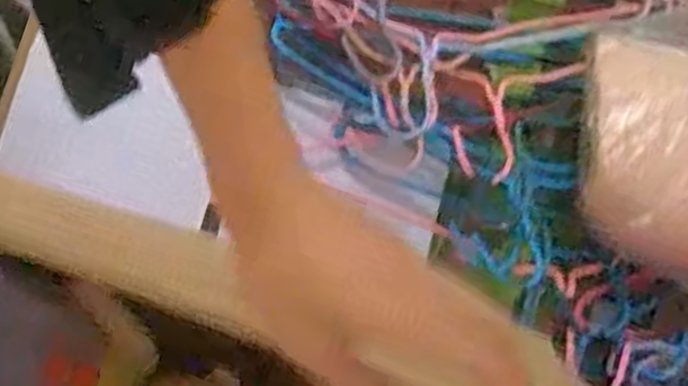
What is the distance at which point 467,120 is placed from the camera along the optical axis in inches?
28.31

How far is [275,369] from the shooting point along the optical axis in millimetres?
596

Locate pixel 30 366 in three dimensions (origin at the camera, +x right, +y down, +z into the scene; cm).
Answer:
(-21.8, 12.2, 54.0)

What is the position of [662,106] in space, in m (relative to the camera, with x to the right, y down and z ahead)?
(0.243, -0.072, 0.695)

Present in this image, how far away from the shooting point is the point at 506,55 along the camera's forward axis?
74.3cm

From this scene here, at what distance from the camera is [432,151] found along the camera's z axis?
2.357 ft

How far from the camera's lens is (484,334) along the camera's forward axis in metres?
0.352

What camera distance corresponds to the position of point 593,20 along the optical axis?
0.742 m

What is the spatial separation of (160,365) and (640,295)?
388 mm

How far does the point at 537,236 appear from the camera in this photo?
716mm

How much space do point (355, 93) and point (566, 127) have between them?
0.580 feet

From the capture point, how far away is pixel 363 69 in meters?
0.677

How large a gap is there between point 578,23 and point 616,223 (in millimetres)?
173

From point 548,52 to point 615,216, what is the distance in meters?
0.150

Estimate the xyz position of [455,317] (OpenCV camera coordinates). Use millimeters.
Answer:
(43, 50, 354)

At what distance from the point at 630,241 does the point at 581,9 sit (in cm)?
20.8

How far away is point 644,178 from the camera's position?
26.94 inches
